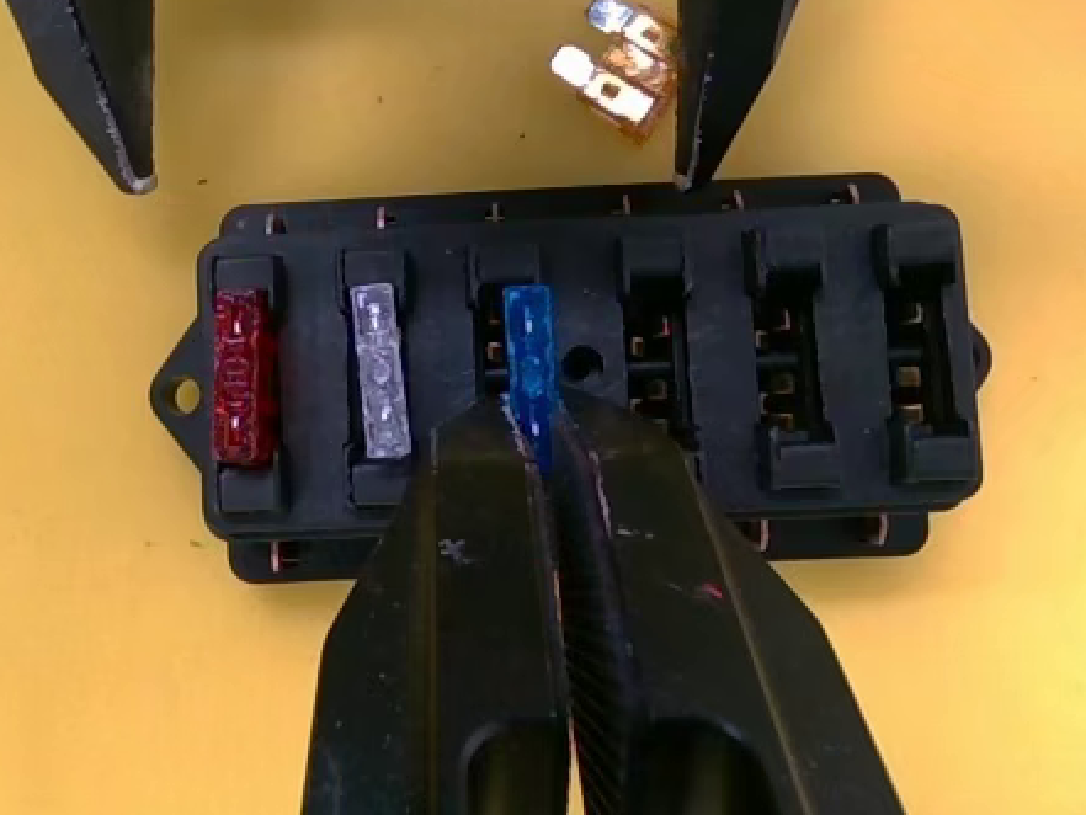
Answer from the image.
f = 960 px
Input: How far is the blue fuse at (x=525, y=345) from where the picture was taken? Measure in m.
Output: 0.102 m
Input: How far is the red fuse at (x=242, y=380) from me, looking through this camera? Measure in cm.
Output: 10.6 cm
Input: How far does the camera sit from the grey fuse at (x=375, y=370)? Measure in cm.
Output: 10.7 cm
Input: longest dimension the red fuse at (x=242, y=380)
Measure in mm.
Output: 19 mm
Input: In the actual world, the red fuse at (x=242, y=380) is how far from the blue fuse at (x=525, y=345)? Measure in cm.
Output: 3.2 cm
